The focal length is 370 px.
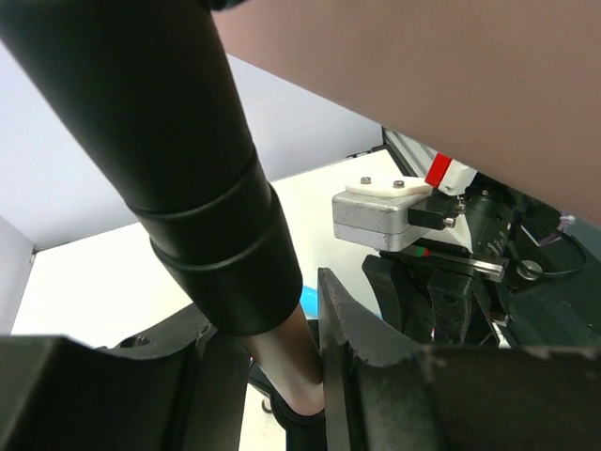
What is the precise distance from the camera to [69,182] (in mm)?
664

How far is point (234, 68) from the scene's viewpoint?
0.59m

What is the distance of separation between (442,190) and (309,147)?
581 millimetres

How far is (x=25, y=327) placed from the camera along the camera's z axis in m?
0.59

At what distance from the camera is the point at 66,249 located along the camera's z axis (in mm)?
688

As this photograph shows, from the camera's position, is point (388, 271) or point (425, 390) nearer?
point (425, 390)

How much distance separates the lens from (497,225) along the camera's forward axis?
241 mm

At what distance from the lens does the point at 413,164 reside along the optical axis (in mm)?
656

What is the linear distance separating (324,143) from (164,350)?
698 mm

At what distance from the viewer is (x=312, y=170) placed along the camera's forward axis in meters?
0.70

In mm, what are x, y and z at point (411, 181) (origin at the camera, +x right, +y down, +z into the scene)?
(59, -25, 192)

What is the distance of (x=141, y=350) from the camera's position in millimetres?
61

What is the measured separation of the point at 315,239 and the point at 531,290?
1.003 feet

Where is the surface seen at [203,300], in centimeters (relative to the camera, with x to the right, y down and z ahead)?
(-1.8, 1.3, 7.0)

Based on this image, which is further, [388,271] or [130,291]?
[130,291]

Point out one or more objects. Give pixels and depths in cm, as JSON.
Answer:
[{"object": "stand post", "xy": [207, 207], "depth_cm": 5.5}]

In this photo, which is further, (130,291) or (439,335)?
(130,291)

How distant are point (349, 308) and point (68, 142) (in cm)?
67.1
